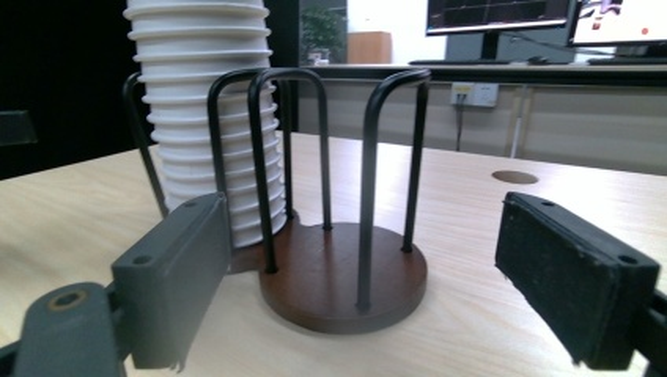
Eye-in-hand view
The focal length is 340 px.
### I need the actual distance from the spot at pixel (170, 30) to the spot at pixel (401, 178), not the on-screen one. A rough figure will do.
29 cm

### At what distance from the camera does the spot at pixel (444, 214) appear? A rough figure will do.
31 cm

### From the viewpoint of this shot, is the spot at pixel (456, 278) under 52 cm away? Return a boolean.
true

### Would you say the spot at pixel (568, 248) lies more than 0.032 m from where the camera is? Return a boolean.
true

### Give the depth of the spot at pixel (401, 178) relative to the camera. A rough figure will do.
41 cm

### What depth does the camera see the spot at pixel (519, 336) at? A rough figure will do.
17 cm

